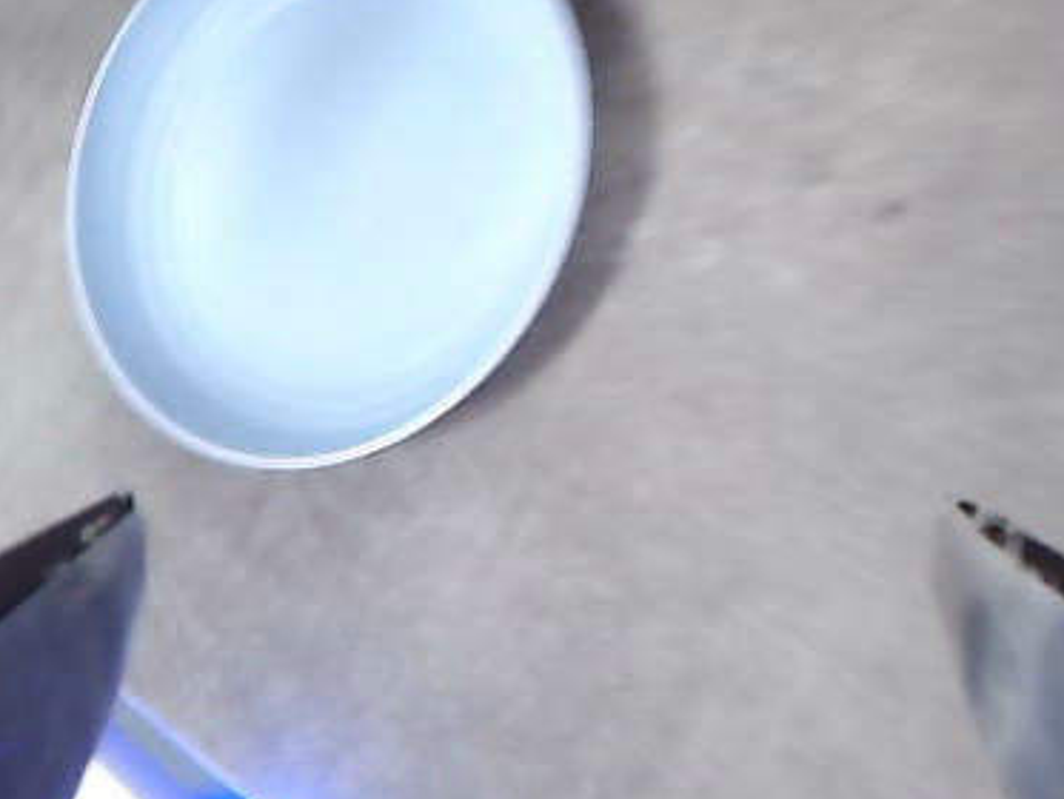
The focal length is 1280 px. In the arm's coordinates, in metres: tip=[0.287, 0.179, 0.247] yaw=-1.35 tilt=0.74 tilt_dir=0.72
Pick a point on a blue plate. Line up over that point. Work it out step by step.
Blue plate: pixel (335, 141)
Going straight down, the gripper lands at: (906, 591)
Offset right in the image ≈ -0.183 m
Offset up in the image ≈ 0.151 m
Image right, in the arm's axes = (cos(yaw), sin(yaw)) = (cos(-1.35), sin(-1.35)) = (0.219, -0.976)
Image up, in the arm's axes = (-sin(yaw), cos(yaw)) = (0.976, 0.219)
Move = offset right × image right + offset up × image up = -0.183 × (0.219, -0.976) + 0.151 × (0.976, 0.219) = (0.107, 0.212) m
New position = tip + move = (0.287, 0.179) + (0.107, 0.212) = (0.394, 0.391) m
Distance to move = √(0.107² + 0.212²) = 0.237 m
Already lined up (within 0.02 m)? 0.237 ≥ 0.02, so no
